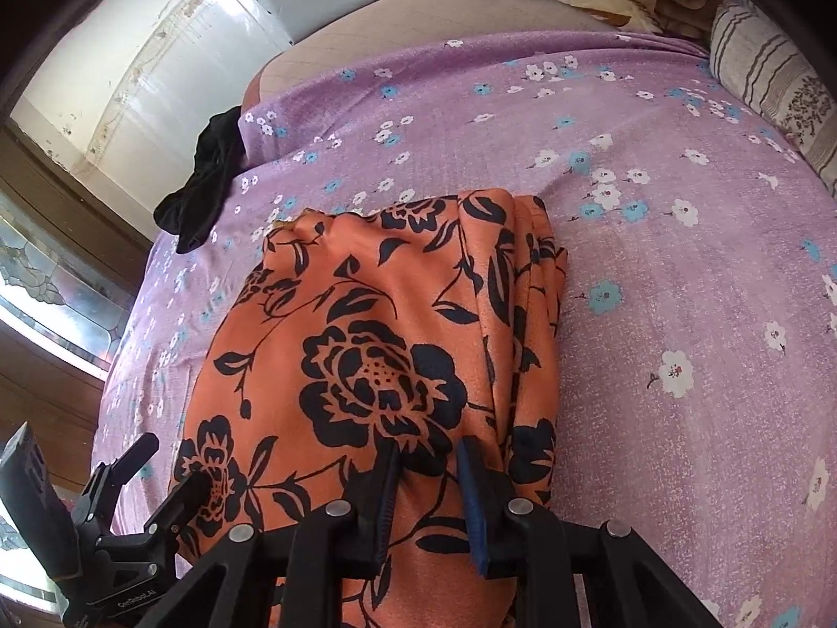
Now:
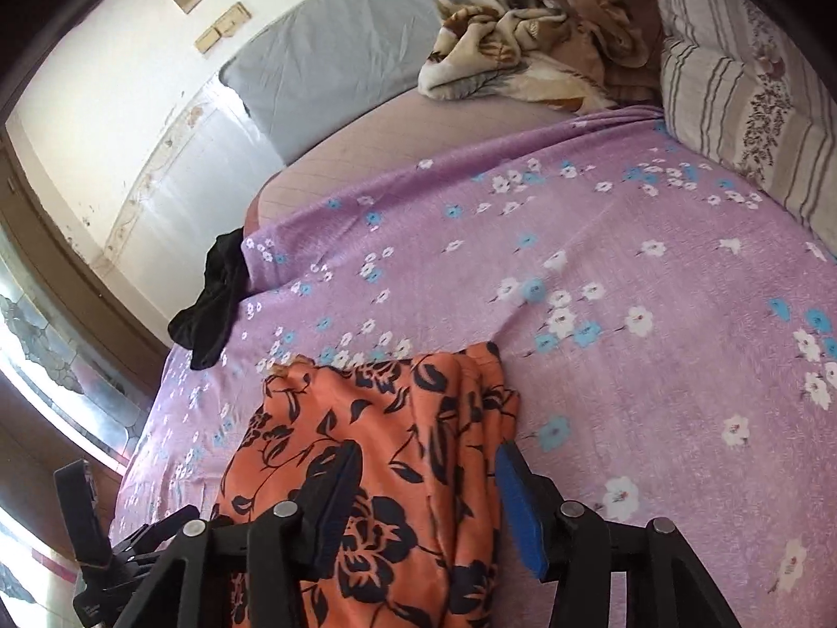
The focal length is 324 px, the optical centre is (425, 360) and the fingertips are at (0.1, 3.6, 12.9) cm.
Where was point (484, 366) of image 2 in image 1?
[534, 217]
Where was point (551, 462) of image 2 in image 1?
[604, 324]
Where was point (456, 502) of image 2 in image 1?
[517, 348]
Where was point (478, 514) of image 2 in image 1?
[545, 364]
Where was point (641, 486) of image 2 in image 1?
[695, 364]
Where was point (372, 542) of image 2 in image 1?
[419, 402]
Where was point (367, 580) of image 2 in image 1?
[416, 446]
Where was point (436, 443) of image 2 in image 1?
[497, 275]
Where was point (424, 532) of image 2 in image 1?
[478, 384]
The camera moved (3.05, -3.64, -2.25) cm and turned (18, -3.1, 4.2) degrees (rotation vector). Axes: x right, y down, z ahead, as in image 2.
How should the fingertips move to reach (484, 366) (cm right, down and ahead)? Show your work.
Match in image 1: (534, 217)
Lens distortion: too large to triangulate
Depth ≈ 20.9 cm
Right of the camera = (x - centre x) * depth / focal length = (484 - 425) * 20.9 / 324 = 3.8 cm
Down from the camera = (y - centre y) * depth / focal length = (366 - 360) * 20.9 / 324 = 0.4 cm
Offset = (right, down, depth) - fingertips = (3.8, 0.4, 20.9) - (0.1, 3.6, 12.9) = (3.7, -3.2, 8.0) cm
Would closing now pinch that exact spot? no
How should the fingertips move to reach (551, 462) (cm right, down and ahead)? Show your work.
Match in image 1: (604, 324)
Lens distortion: too large to triangulate
Depth ≈ 16.7 cm
Right of the camera ≈ 7.1 cm
Down from the camera ≈ 5.8 cm
Offset = (right, down, depth) - fingertips = (7.1, 5.8, 16.7) - (0.1, 3.6, 12.9) = (7.0, 2.2, 3.8) cm
Would closing now pinch that exact spot? no
